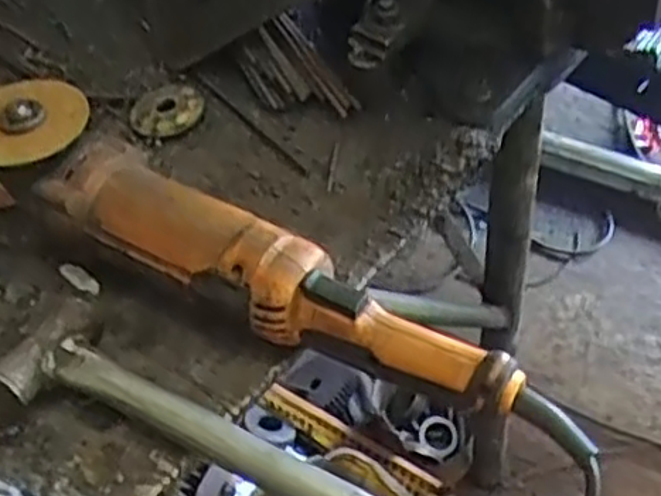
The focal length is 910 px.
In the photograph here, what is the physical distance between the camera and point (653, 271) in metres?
1.631

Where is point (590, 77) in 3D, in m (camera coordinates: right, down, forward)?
(0.410, -0.269, 1.419)

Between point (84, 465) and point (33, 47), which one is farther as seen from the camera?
point (33, 47)

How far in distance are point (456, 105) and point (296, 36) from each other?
15.6cm

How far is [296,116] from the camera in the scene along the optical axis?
26.53 inches

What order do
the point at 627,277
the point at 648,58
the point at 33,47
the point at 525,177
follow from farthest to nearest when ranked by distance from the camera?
the point at 627,277
the point at 648,58
the point at 525,177
the point at 33,47

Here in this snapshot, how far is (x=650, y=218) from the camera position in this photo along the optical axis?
5.691ft

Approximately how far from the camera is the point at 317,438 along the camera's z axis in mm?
1364

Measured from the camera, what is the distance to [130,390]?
0.500 metres

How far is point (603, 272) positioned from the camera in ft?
5.390

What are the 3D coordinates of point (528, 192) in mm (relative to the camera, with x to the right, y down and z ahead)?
(198, -56, 903)

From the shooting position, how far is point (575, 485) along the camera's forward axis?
139.6 centimetres

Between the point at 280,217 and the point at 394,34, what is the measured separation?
0.151 meters

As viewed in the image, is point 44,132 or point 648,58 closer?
point 44,132

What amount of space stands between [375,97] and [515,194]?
0.991 feet

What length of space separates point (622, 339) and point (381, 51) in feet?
3.524

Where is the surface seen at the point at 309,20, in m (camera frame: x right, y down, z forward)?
(-0.018, -0.189, 0.755)

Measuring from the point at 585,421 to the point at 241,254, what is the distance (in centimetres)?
109.2

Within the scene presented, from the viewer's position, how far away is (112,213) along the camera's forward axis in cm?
54.2

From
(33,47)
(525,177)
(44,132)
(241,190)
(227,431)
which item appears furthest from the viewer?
(525,177)

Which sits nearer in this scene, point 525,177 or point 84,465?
point 84,465

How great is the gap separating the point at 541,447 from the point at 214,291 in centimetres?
100.5

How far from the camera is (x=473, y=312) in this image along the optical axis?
0.980m
